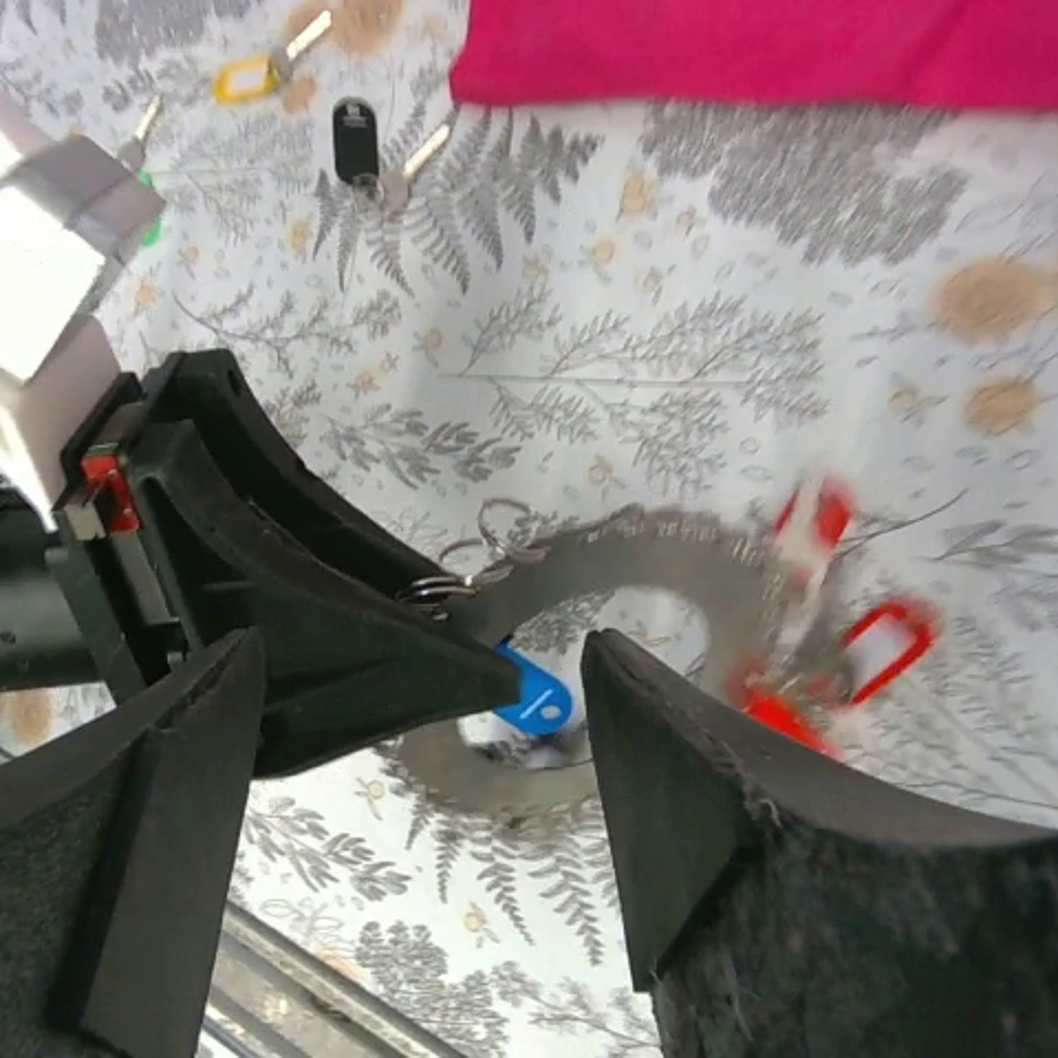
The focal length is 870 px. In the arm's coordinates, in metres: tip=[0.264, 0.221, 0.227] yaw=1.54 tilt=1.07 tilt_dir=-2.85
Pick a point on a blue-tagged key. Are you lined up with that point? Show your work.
Blue-tagged key: pixel (541, 710)
Going straight down, the gripper lands at: (713, 639)
Error right in the image ≈ -0.032 m
Error up in the image ≈ -0.021 m
Image right, in the arm's axes = (cos(yaw), sin(yaw)) = (cos(1.54), sin(1.54)) = (0.031, 1.000)
Image up, in the arm's axes = (-sin(yaw), cos(yaw)) = (-1.000, 0.031)
Move = error right × image right + error up × image up = -0.032 × (0.031, 1.000) + (-0.021) × (-1.000, 0.031) = (0.020, -0.033) m
Target = tip + move = (0.264, 0.221) + (0.020, -0.033) = (0.284, 0.188) m
Length of the move = √(0.020² + (-0.033)²) = 0.039 m
Lined up (within 0.02 m)? 0.039 ≥ 0.02, so no
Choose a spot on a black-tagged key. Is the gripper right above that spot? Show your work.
Black-tagged key: pixel (355, 120)
Going straight down, the gripper lands at: (713, 639)
Error right in the image ≈ -0.164 m
Error up in the image ≈ 0.263 m
Image right, in the arm's axes = (cos(yaw), sin(yaw)) = (cos(1.54), sin(1.54)) = (0.031, 1.000)
Image up, in the arm's axes = (-sin(yaw), cos(yaw)) = (-1.000, 0.031)
Move = error right × image right + error up × image up = -0.164 × (0.031, 1.000) + 0.263 × (-1.000, 0.031) = (-0.268, -0.156) m
Target = tip + move = (0.264, 0.221) + (-0.268, -0.156) = (-0.004, 0.065) m
Length of the move = √((-0.268)² + (-0.156)²) = 0.310 m
Lined up (within 0.02 m)? 0.310 ≥ 0.02, so no
